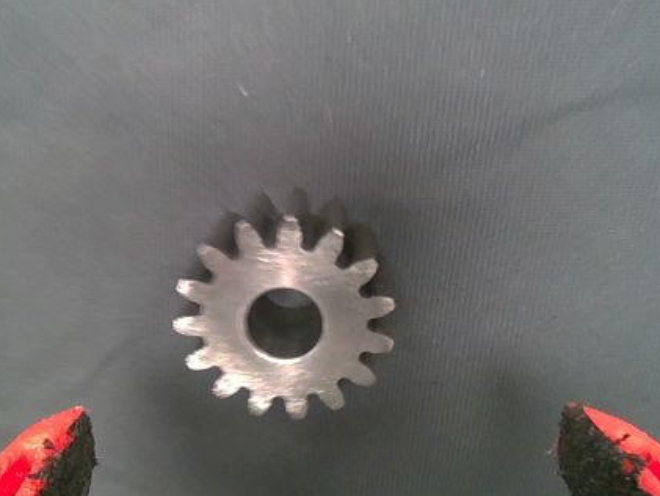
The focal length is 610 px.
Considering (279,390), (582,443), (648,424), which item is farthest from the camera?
(648,424)

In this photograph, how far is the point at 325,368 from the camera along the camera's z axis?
0.115 meters

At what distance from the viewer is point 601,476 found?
87 mm

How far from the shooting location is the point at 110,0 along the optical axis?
0.386 feet

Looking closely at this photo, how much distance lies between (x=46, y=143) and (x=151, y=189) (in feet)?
0.080

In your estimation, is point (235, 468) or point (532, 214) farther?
point (235, 468)

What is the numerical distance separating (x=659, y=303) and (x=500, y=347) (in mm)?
35

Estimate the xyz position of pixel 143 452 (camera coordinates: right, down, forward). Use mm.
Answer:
(-48, 53, 151)

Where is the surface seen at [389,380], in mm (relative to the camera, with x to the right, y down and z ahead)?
(14, 31, 143)

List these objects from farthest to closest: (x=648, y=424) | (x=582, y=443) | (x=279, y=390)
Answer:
(x=648, y=424), (x=279, y=390), (x=582, y=443)

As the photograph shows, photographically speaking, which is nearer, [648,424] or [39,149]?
[39,149]

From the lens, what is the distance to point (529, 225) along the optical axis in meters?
0.132

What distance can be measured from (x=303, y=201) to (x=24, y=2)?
0.225 ft

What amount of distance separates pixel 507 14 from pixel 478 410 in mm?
87

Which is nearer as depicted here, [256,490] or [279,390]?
[279,390]

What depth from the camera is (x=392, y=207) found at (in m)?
0.131

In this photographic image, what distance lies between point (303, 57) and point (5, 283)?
3.37 inches

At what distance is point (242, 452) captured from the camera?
0.150 m

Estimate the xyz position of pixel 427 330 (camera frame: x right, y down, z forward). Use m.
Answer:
(0.022, 0.019, 0.139)

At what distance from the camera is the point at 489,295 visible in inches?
5.39

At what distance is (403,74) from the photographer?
123 mm

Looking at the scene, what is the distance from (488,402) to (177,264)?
8.0 centimetres

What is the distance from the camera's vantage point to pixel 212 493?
0.154 m
